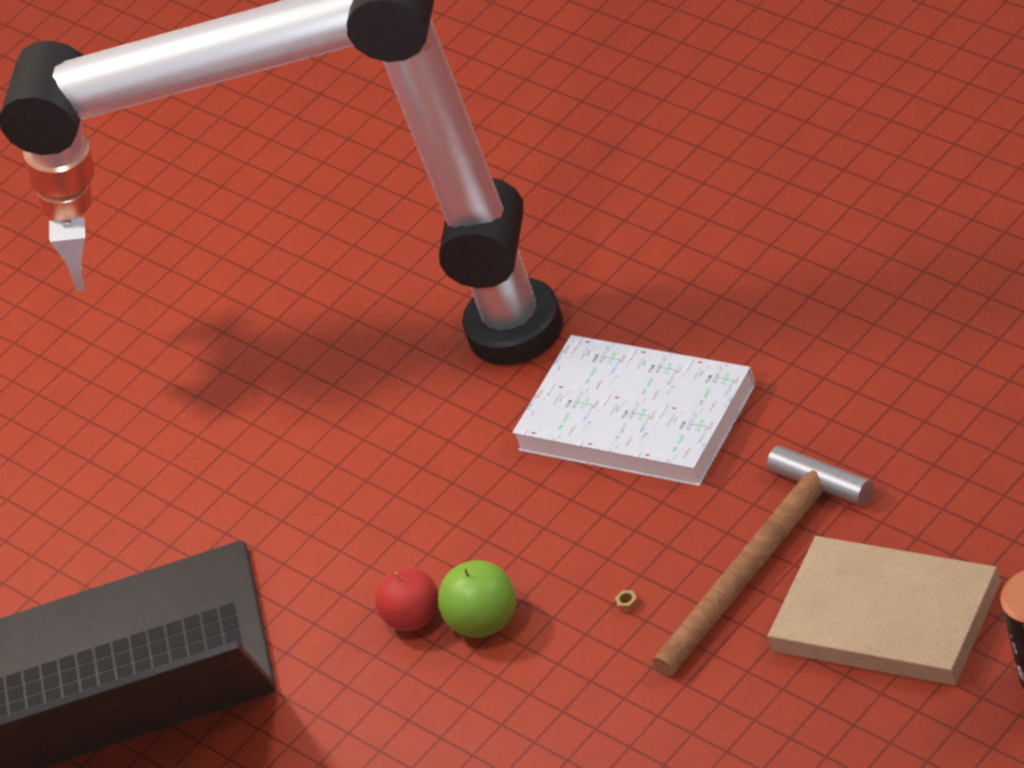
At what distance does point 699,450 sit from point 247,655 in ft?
1.690

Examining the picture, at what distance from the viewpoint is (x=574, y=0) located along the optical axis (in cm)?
426.5

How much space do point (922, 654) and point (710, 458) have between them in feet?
1.219

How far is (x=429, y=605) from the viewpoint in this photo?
361.1cm

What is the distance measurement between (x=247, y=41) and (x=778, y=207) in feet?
2.147

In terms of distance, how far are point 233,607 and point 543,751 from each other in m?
0.397

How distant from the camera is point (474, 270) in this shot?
3781 mm

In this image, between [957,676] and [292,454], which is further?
[292,454]

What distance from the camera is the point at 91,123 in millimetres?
4329

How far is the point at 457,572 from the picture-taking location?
358.6 cm

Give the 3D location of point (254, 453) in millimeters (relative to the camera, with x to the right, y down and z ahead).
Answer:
(-271, 73, 3873)

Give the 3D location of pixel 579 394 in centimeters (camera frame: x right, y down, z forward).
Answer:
(6.9, 1.1, 377.5)

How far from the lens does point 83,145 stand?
12.335ft

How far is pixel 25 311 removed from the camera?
4.124m

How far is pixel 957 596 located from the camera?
346.7cm

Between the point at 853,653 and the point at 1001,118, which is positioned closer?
the point at 853,653

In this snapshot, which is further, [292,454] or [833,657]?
[292,454]
